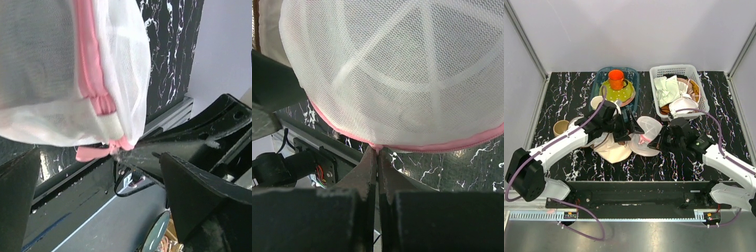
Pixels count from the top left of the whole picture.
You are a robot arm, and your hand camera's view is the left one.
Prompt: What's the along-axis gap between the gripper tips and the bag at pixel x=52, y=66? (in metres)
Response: 0.036 meters.

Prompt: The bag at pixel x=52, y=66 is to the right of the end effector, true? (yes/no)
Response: No.

